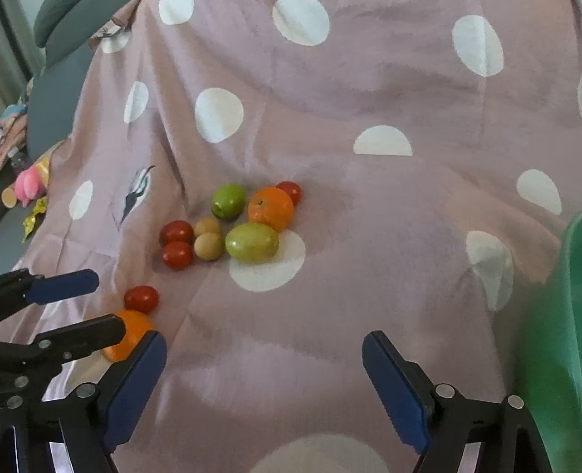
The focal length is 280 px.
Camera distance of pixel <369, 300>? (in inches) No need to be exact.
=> 7 in
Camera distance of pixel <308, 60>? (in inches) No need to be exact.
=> 11 in
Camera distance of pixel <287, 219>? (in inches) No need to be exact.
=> 10 in
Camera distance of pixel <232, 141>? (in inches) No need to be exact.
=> 12 in
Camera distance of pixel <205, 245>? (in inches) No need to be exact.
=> 9 in
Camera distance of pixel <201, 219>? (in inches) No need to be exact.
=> 10 in
